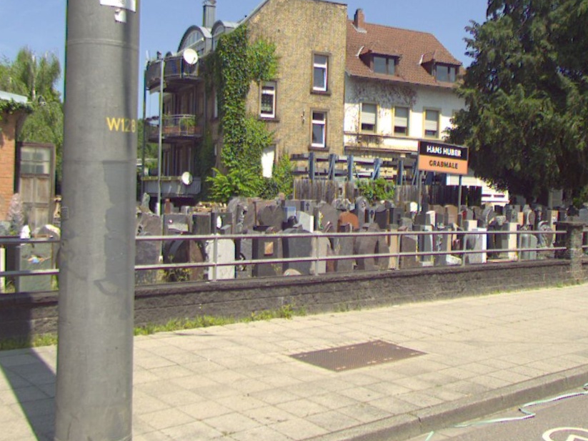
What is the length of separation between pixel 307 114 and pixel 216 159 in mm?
5660

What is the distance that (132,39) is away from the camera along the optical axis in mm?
3550

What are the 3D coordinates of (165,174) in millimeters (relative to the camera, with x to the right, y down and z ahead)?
(-8859, -3028, 48398)

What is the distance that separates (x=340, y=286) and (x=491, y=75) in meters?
25.4

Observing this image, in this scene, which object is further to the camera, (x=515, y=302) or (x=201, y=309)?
(x=515, y=302)

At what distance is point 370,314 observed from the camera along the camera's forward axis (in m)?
8.33

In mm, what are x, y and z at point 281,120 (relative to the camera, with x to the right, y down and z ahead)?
(-681, -5280, 38688)

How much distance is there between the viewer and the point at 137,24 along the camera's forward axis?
3.62 m

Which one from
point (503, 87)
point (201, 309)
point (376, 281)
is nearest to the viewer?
point (201, 309)

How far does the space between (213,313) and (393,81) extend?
3614 cm

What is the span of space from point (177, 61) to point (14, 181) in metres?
21.9

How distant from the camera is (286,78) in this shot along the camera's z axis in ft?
127

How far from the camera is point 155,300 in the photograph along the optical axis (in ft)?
22.7

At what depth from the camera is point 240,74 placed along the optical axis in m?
37.2

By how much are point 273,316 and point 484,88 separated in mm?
23131

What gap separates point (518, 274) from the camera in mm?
11209

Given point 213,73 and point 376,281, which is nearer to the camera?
point 376,281

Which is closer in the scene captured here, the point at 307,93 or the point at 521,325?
the point at 521,325

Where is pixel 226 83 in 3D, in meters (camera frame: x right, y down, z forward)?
(-3.53, -6.94, 37.03)

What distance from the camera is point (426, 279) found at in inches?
383

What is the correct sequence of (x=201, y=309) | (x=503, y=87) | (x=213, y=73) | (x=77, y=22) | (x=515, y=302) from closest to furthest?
1. (x=77, y=22)
2. (x=201, y=309)
3. (x=515, y=302)
4. (x=503, y=87)
5. (x=213, y=73)

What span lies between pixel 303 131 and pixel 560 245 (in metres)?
27.8

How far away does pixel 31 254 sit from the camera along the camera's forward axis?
7.77 m
